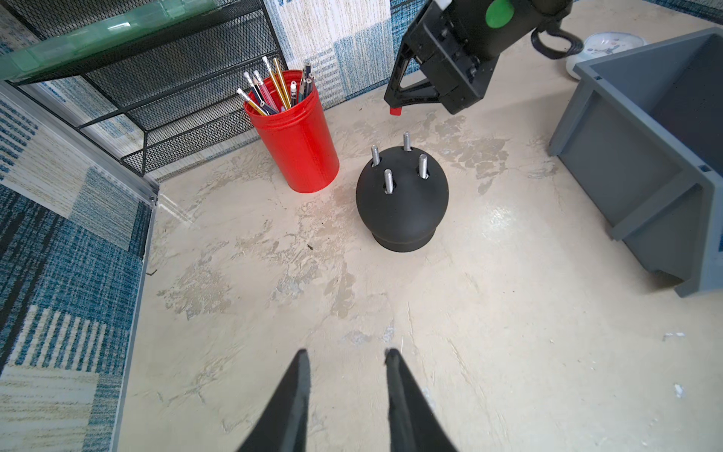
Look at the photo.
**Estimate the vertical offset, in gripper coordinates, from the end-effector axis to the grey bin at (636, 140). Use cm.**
up: 3.8

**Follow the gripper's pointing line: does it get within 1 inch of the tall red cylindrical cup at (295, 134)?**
no

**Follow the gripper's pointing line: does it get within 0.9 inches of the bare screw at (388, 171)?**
no

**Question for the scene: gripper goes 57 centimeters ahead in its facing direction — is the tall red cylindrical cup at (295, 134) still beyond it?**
no

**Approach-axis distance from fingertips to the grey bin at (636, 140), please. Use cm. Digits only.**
20.5

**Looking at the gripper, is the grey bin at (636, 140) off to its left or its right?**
right

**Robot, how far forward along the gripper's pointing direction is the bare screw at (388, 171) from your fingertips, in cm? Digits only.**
19.3

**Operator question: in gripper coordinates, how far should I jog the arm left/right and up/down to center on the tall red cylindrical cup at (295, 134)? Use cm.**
left: 7.7 and up: 2.7

